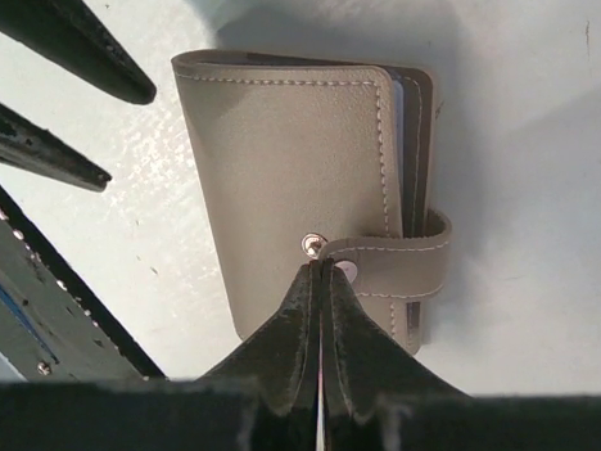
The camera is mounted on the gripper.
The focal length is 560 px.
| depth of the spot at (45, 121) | 23.3 cm |
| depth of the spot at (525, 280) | 16.4 cm |
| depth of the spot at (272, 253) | 17.3 cm |
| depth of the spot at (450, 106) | 14.7 cm |
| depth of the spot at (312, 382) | 7.7 cm |
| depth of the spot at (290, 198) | 15.6 cm |
